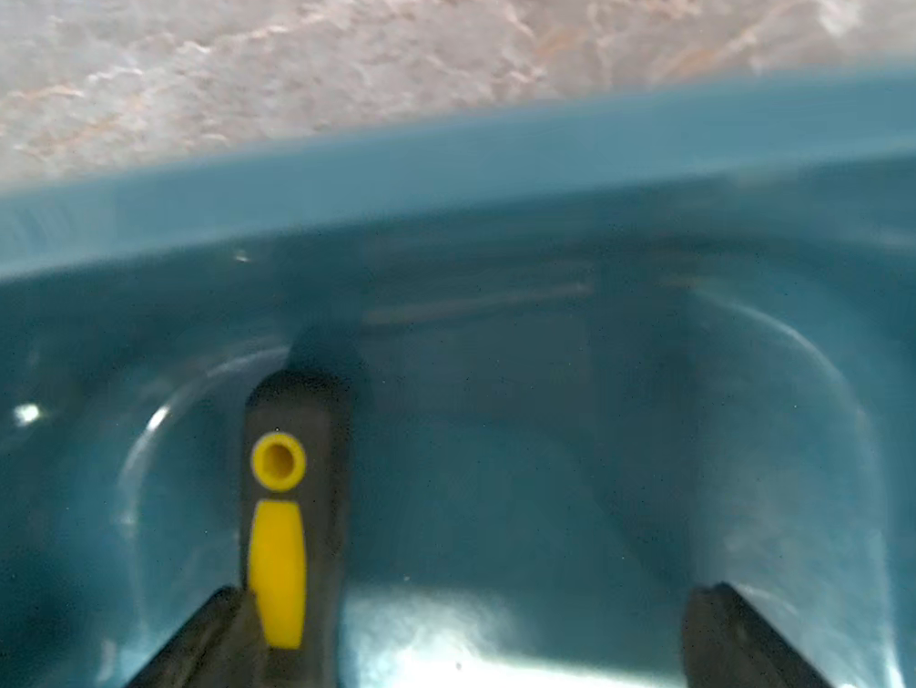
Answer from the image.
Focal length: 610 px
In the pointing direction, the distance still to close between the jaws and the screwdriver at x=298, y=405 is 1 cm.
The horizontal offset in the image from the tool tip to the screwdriver is 3 cm to the left.
Going by the hand-eye camera, the hand must shift toward the screwdriver up.
